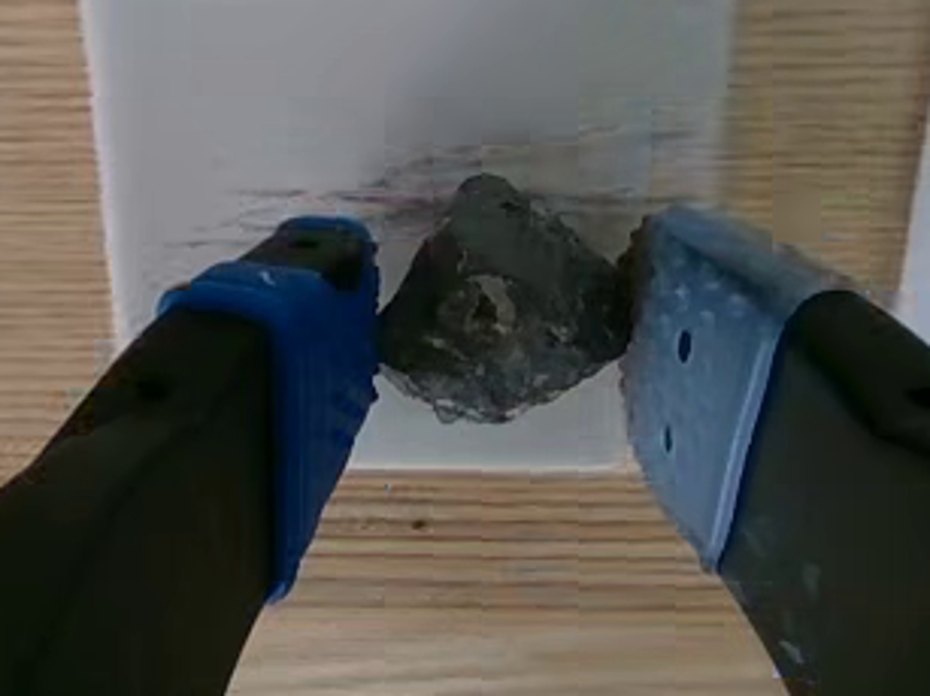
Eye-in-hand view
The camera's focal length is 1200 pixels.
open gripper how much for the grey mineral chunk? Answer in millimeters. -> I'd say 23 millimeters.
i need the depth for the grey mineral chunk
Answer in millimeters. -> Depth: 124 millimeters.
